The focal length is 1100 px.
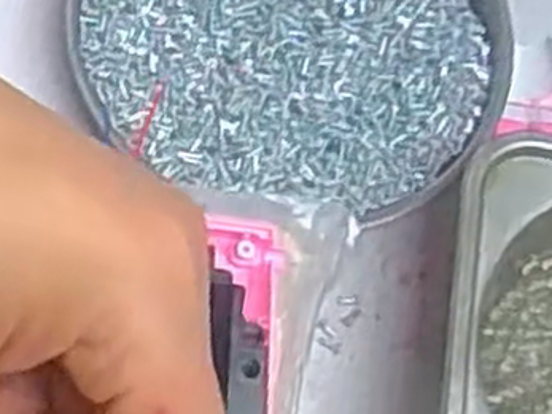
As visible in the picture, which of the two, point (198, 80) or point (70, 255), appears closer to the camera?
point (70, 255)

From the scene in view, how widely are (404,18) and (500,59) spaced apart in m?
0.03

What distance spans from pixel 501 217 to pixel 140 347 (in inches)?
6.06

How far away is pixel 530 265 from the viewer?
1.110 feet

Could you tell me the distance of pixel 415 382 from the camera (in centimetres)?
34.7

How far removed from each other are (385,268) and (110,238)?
0.17 m

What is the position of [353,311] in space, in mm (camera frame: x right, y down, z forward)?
(23, 31, 347)

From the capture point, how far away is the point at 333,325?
0.34 metres

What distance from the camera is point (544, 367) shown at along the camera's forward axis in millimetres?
336

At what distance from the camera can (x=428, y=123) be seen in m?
0.35

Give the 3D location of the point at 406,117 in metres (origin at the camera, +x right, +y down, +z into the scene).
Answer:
(0.039, -0.028, 0.351)

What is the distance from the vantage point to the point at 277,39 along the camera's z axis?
1.166 ft

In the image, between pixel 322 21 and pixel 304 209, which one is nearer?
pixel 304 209

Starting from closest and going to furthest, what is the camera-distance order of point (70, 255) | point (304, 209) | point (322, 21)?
point (70, 255) → point (304, 209) → point (322, 21)

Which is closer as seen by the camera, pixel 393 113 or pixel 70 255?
pixel 70 255

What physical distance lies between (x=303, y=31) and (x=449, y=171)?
0.06 metres

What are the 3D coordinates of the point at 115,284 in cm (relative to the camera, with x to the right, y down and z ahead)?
(-2.8, 1.3, 19.0)

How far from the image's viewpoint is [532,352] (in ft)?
1.11

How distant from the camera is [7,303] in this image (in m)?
0.19

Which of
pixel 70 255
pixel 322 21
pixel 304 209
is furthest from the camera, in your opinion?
pixel 322 21

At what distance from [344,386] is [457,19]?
12.0 centimetres

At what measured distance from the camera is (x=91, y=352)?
0.20m

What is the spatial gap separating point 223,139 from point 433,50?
73mm
